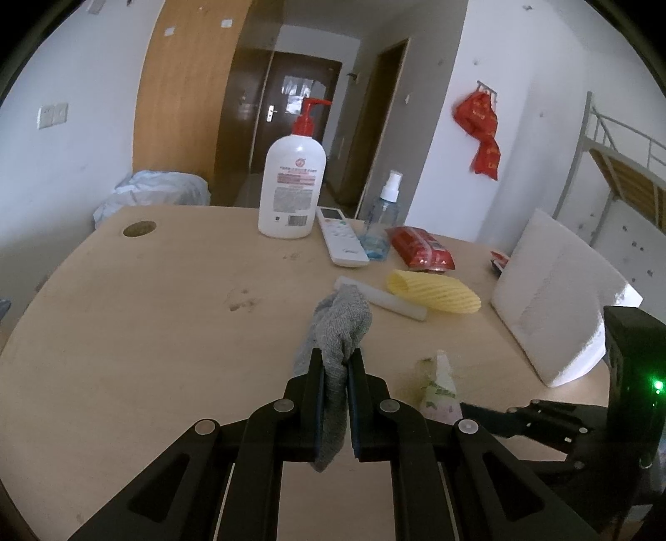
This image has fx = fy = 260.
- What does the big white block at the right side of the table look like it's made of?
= It looks like it's made of polystyrene foam.
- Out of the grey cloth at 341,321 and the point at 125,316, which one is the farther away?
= point at 125,316
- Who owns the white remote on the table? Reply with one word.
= Unknown
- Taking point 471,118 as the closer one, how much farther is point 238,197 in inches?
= 54.1
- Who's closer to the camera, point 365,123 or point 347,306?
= point 347,306
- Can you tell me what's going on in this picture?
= A black two-fingered gripper holds a grey cloth over a light wooden table with bottles, a remote control and other small items on it, in a room with white walls.
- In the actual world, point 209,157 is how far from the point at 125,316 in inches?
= 54.7
